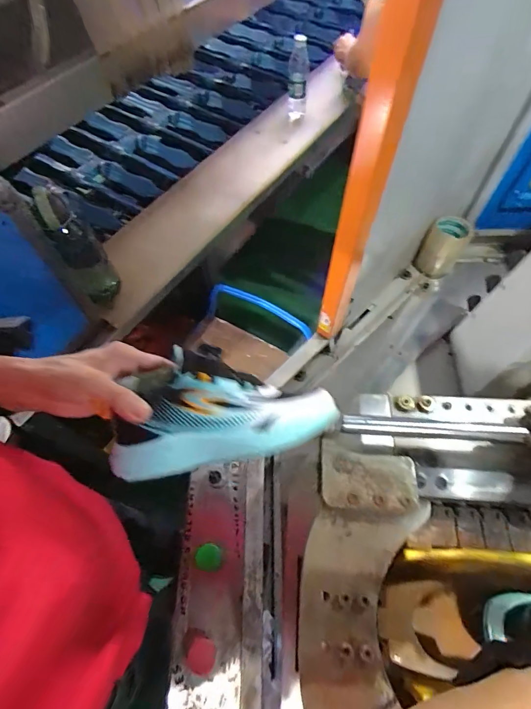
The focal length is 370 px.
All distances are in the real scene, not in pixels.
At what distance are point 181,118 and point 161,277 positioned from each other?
924 mm

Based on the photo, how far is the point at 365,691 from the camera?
14.16 inches

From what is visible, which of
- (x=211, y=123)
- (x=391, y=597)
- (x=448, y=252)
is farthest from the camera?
(x=211, y=123)

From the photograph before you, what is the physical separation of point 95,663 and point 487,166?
43.81 inches

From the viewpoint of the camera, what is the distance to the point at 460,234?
89.0 cm

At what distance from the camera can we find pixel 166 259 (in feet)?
3.617

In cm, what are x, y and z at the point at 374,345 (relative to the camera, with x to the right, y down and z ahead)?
(25.4, -2.0, 86.4)

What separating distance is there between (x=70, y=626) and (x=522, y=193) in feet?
3.618

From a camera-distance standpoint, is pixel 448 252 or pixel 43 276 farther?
pixel 448 252

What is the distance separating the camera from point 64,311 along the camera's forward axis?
2.560ft

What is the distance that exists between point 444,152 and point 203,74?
1.329m

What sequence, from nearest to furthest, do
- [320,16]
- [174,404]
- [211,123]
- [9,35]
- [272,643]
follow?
[174,404], [272,643], [9,35], [211,123], [320,16]

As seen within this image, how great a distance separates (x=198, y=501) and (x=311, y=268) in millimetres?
1575

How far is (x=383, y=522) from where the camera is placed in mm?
431

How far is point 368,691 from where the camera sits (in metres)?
0.360

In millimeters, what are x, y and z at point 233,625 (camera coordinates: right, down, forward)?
(-46, 388, 531)

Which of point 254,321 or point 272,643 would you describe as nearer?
point 272,643

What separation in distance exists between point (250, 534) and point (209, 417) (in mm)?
344

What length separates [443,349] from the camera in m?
0.857

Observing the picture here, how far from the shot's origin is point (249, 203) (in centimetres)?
118.4

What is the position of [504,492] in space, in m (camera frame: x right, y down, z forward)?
(0.280, 0.162, 0.434)

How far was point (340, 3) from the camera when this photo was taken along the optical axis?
211.0cm

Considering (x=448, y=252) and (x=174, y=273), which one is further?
(x=174, y=273)
